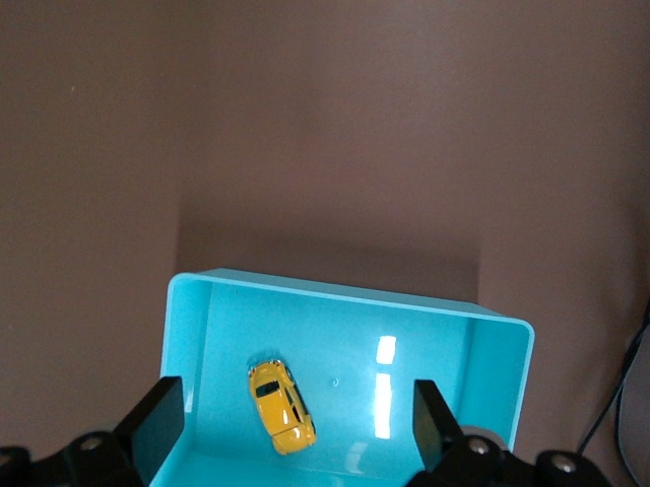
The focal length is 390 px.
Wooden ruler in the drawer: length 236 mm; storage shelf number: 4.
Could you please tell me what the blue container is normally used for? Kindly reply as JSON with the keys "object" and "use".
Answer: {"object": "blue container", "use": "holding or storing small items"}
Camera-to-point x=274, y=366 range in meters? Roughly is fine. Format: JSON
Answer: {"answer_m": 0.43}
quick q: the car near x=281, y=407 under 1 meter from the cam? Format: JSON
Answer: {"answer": true}
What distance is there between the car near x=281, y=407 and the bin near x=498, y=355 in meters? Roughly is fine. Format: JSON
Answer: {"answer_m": 0.23}
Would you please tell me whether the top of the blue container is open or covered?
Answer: The top of the blue container is open.
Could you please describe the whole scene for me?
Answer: A glossy blue container sits on a plain brown surface, with a small yellow toy car inside it. The two black fingers of a gripper reach in from the bottom of the view, and a dark cable runs along the right side.
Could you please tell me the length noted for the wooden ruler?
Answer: The wooden ruler's noted length is 236 mm.
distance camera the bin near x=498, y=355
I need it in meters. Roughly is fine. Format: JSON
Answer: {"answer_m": 0.39}
